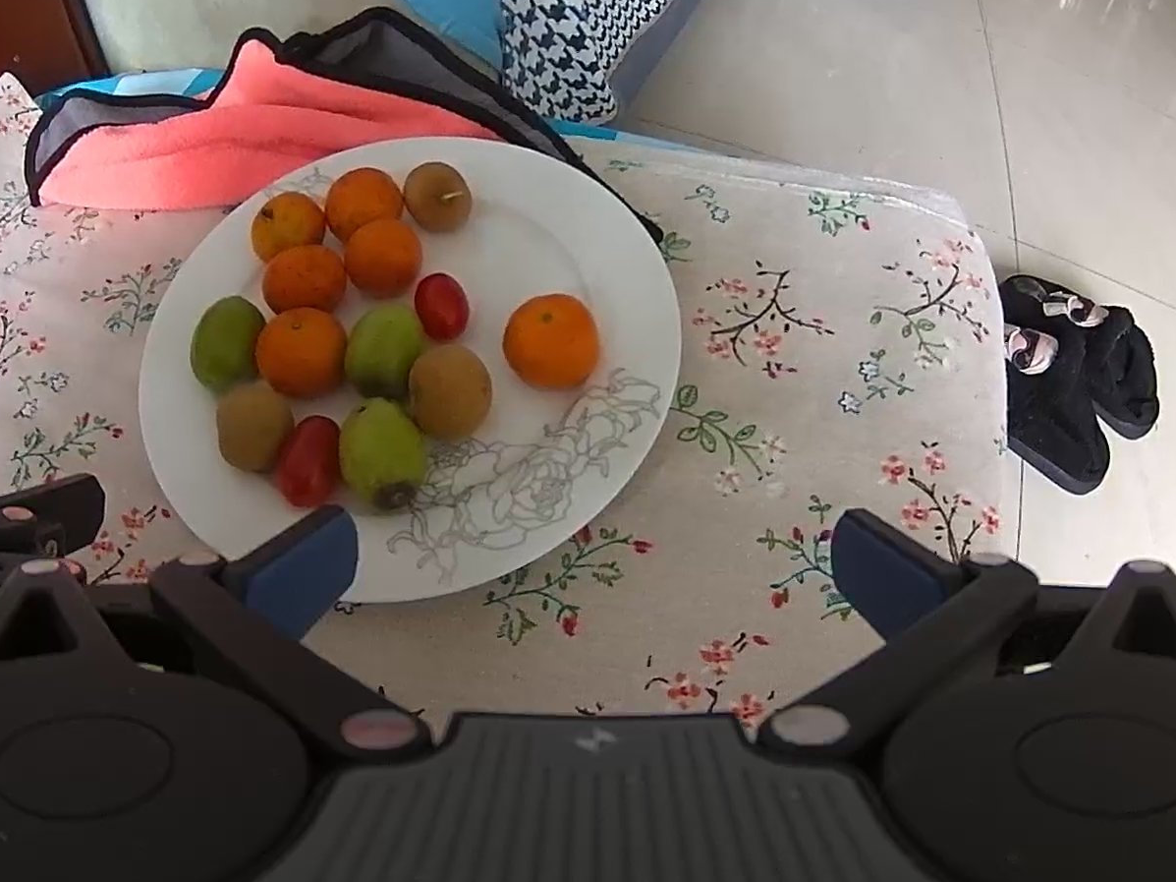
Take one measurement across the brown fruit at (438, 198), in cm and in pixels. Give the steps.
Real span ≈ 3.0 cm
Endpoints: (417, 167), (459, 228)
Span in the image = sqrt((459 - 417)^2 + (228 - 167)^2) = 74 px
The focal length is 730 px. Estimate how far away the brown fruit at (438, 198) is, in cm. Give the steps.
Distance = focal length * real span / span in the image = 730 * 3.0 / 74 = 29.6 cm
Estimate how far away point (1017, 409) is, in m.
0.595
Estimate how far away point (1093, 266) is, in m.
0.793
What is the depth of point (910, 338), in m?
0.283
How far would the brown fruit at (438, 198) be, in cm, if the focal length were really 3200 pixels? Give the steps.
Distance = focal length * real span / span in the image = 3200 * 3.0 / 74 = 129.7 cm
